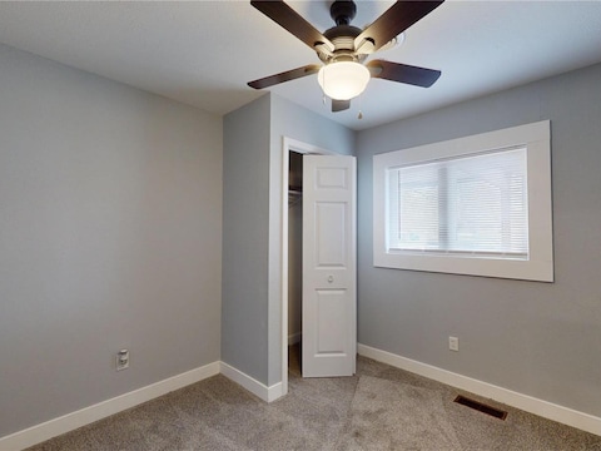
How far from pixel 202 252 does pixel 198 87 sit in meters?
1.39

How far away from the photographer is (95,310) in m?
2.24

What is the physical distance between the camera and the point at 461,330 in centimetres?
247

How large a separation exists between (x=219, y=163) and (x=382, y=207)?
1665 mm

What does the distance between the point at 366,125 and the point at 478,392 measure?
2647mm

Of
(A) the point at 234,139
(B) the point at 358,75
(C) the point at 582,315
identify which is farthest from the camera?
(A) the point at 234,139

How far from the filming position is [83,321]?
2.19m

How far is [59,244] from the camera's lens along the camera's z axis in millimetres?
2106

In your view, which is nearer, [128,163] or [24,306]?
[24,306]

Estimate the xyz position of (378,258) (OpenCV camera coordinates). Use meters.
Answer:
(0.82, 0.34, 3.05)

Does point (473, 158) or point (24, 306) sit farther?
point (473, 158)

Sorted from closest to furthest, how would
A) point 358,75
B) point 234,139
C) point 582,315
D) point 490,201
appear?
point 358,75, point 582,315, point 490,201, point 234,139

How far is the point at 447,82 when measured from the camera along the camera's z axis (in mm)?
2186

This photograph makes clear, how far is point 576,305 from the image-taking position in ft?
6.33

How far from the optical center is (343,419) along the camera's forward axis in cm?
211

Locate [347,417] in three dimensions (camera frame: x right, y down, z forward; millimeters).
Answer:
(345, 1369, 2118)

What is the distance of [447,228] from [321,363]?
1.68 meters

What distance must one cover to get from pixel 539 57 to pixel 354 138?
174 centimetres

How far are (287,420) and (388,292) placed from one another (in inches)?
58.1

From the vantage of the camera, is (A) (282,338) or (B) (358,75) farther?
(A) (282,338)

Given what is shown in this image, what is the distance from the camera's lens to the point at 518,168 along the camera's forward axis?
224cm

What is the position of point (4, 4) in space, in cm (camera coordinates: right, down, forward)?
(-147, -111, 161)

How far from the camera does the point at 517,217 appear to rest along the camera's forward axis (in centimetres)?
224
